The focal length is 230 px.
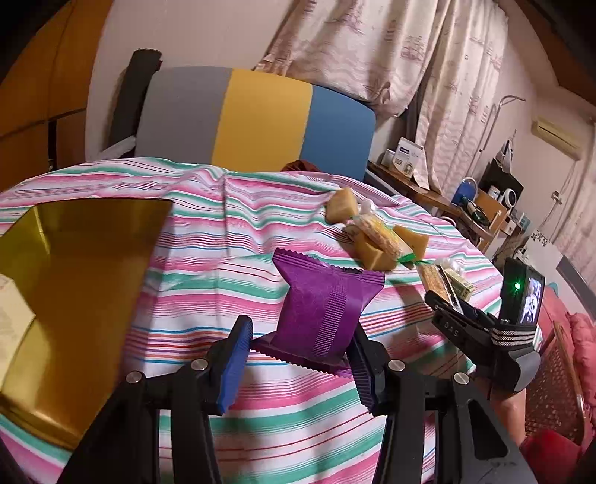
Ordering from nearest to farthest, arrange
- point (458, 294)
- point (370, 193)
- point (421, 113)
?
point (458, 294), point (370, 193), point (421, 113)

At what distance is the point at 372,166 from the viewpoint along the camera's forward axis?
51.91 inches

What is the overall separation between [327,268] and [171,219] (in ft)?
0.679

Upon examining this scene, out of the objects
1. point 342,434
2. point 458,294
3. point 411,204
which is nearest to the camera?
point 342,434

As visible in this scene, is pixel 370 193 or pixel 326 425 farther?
pixel 370 193

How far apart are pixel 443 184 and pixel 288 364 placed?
1.822 m

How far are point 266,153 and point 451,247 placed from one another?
0.807 m

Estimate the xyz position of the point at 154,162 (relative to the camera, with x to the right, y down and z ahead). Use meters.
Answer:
(-0.324, -0.224, 0.415)

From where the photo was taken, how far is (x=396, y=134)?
129.0cm

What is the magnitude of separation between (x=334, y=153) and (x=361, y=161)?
16.7 cm

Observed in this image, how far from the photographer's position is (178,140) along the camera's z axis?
2.554 ft

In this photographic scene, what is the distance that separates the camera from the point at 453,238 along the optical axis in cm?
66.5

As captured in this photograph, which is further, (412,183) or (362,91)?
(412,183)

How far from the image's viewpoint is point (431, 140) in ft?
3.728

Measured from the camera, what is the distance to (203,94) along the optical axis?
71.7cm

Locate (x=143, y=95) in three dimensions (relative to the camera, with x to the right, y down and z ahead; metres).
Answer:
(-0.708, -0.769, 0.667)

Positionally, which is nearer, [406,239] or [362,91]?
[406,239]

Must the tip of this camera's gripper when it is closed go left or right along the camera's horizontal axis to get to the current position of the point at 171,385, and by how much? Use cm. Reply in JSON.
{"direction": "left", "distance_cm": 4.5}

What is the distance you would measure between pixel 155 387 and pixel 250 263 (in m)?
0.195

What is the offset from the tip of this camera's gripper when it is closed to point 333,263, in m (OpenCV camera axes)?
(0.053, -0.031, 0.192)

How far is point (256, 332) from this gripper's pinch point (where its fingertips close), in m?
0.080

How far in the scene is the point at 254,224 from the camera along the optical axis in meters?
0.367

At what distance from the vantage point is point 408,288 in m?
0.334

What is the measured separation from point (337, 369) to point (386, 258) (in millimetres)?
263

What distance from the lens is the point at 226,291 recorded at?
213 mm

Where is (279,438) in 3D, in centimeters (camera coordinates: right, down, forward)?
(-1.1, 12.8, 12.8)

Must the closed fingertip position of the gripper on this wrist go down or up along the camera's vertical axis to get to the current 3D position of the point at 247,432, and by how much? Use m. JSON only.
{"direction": "down", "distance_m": 0.086}
